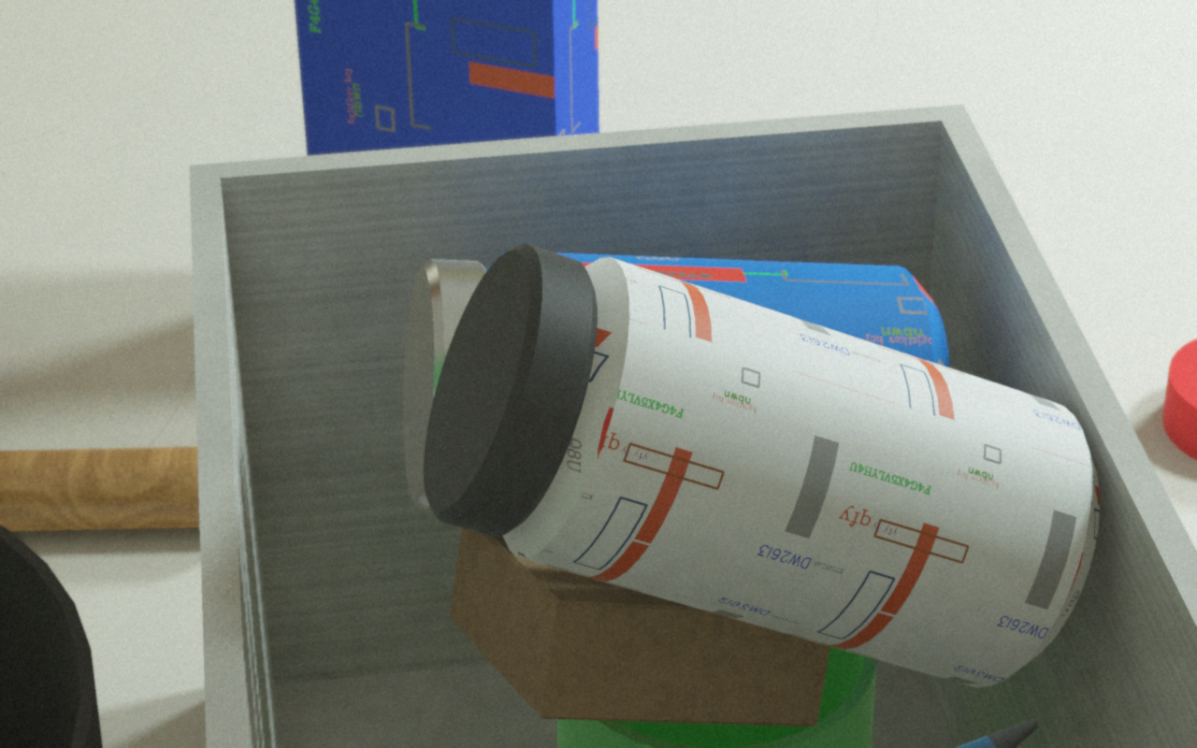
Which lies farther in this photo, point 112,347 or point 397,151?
point 112,347

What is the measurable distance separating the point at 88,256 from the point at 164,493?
0.577 feet

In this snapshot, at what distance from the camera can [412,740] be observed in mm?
749

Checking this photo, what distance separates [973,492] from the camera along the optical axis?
55.9 centimetres

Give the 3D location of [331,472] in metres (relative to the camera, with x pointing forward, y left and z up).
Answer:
(0.730, 0.072, -0.027)

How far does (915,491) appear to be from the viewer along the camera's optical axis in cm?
55.4

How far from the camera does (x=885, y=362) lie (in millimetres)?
568

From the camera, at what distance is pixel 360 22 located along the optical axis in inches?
33.75

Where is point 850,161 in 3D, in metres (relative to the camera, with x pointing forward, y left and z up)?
(0.697, -0.065, 0.055)

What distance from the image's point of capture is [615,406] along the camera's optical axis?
0.533 meters

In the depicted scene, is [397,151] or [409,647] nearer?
[397,151]

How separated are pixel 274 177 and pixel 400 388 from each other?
0.240ft

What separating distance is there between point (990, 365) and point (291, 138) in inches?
17.16

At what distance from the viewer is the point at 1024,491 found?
563mm

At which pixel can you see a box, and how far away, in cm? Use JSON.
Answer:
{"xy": [627, 648], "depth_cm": 59.0}

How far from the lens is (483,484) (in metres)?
0.536

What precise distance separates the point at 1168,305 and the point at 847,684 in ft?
1.006

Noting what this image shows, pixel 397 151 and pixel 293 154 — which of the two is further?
pixel 293 154
